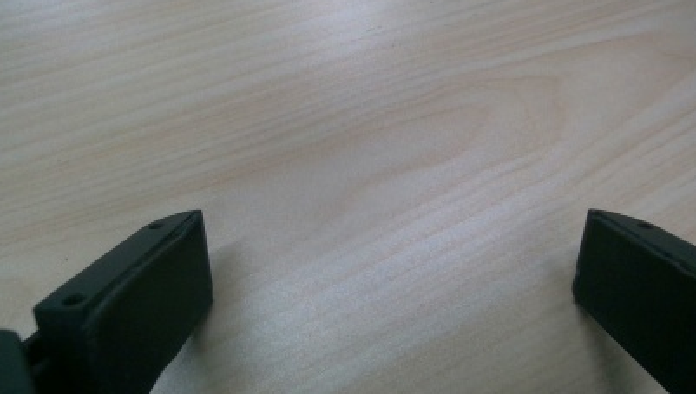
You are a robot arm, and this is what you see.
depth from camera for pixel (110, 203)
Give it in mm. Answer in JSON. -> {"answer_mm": 124}
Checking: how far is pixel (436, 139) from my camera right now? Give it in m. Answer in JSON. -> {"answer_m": 0.137}
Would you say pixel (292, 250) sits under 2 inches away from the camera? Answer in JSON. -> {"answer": false}
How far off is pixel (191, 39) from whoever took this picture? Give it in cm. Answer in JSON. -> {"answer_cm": 15.7}
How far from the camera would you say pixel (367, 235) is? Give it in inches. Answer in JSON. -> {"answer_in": 4.7}
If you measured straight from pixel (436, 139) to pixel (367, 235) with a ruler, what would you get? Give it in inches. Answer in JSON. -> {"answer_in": 1.8}
